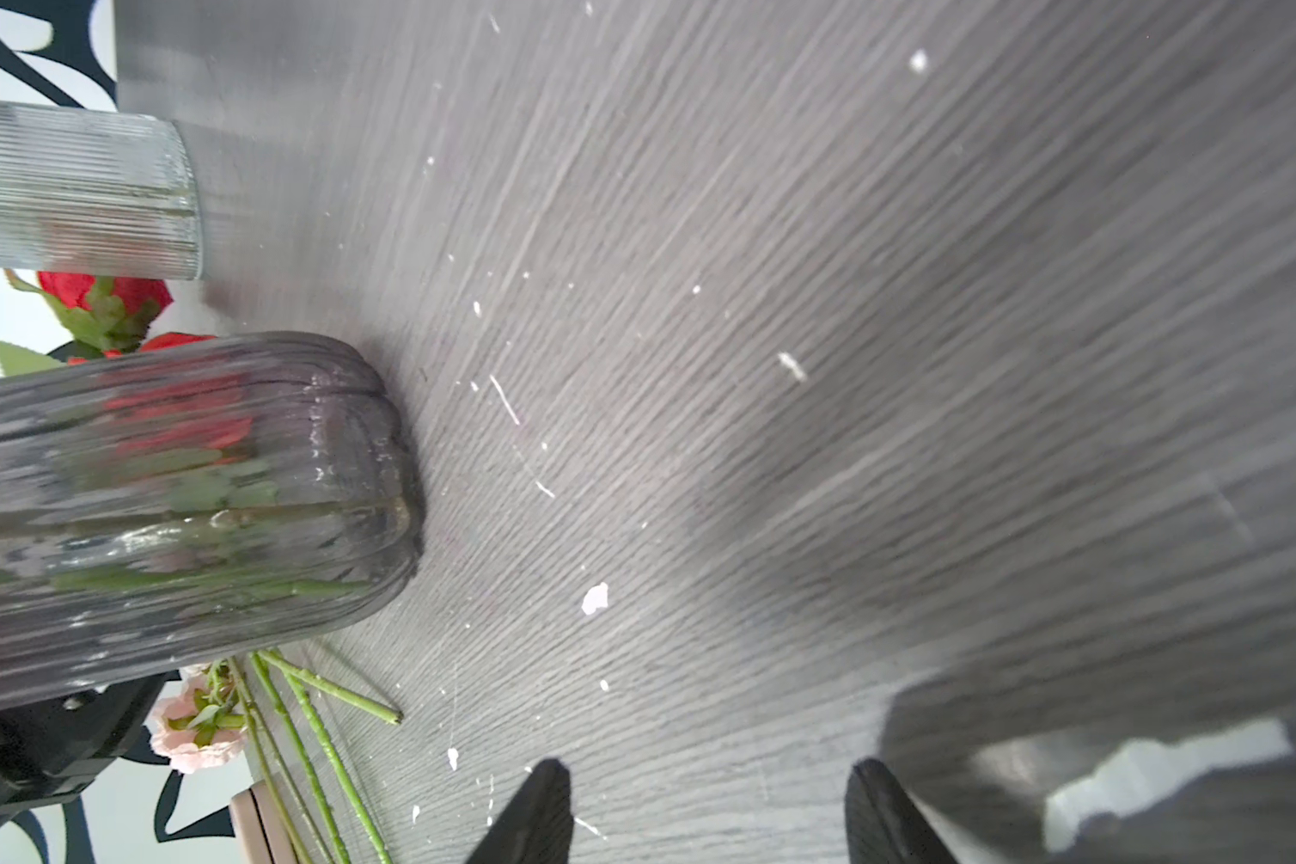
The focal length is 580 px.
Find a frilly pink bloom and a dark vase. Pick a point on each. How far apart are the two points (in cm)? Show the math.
Frilly pink bloom: pixel (173, 743), depth ≈ 51.0 cm
Dark vase: pixel (173, 506), depth ≈ 15.9 cm
Difference across the image ≈ 40.5 cm
Depth difference = 51.0 - 15.9 = 35.1 cm
Straight-line distance = √(difference across the image² + depth difference²) = √(40.5² + 35.1²) = 53.6 cm
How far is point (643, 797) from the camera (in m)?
0.147
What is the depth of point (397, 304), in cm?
18.8
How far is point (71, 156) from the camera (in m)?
0.297
